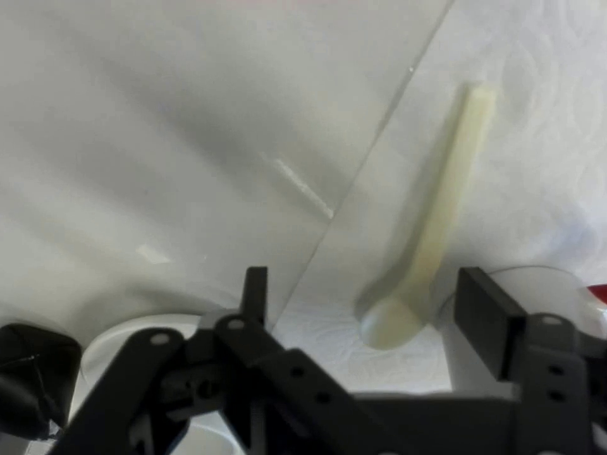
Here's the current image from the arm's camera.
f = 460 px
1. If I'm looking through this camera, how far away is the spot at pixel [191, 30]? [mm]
It's roughly 151 mm from the lens.
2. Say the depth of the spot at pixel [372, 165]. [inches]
That's 7.3 in.
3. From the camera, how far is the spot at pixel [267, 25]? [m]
It's roughly 0.150 m from the lens.
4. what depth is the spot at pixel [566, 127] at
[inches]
6.8 in or so.
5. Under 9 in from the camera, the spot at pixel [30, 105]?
Yes.
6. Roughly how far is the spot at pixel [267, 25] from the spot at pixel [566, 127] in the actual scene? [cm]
Around 11.2 cm.
